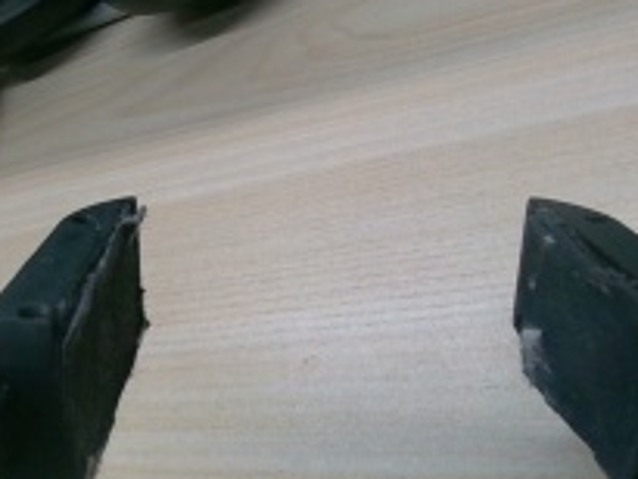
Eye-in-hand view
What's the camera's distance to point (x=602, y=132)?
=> 5.9 inches.
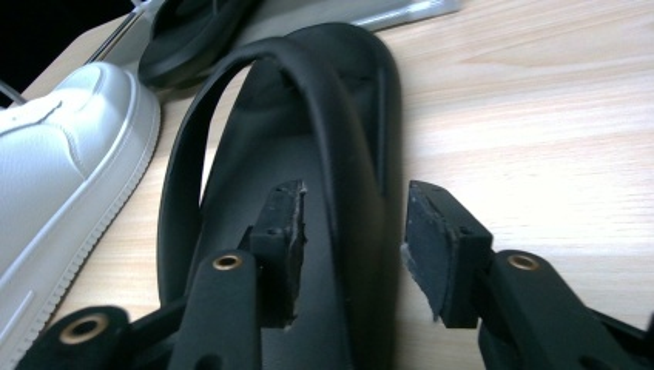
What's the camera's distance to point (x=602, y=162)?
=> 5.3 inches.
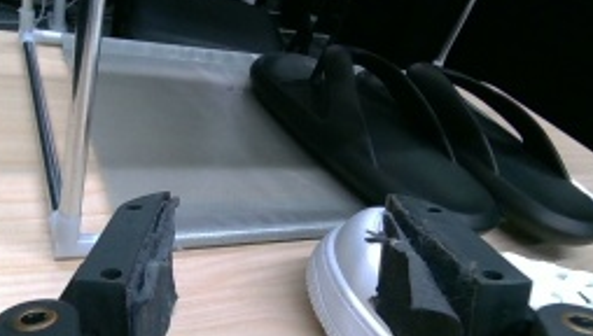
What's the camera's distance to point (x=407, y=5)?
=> 60.1 inches.
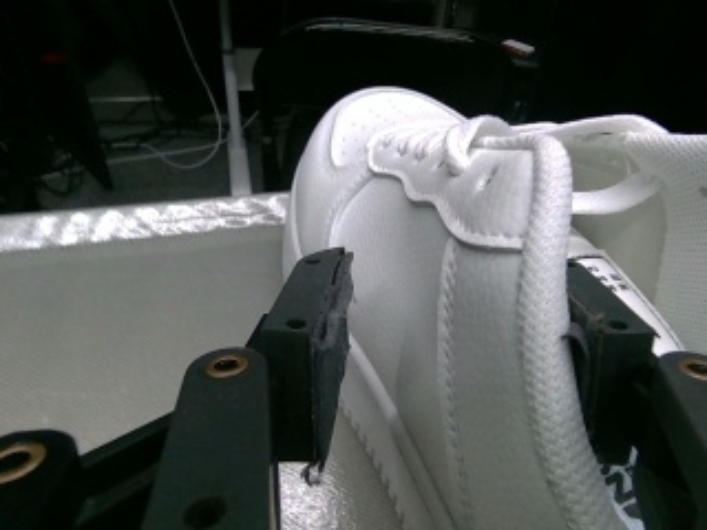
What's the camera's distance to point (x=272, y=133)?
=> 36.3 inches.
